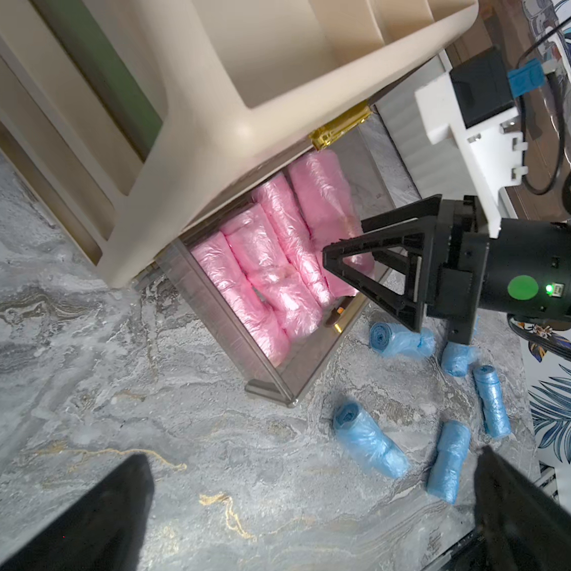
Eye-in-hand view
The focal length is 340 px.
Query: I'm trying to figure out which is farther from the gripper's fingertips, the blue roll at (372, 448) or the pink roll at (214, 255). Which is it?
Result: the blue roll
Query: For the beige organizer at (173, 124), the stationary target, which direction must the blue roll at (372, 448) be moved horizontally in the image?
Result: left
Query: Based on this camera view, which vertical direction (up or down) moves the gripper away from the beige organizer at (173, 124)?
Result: down
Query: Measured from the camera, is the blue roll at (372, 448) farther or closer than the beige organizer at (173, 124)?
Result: farther
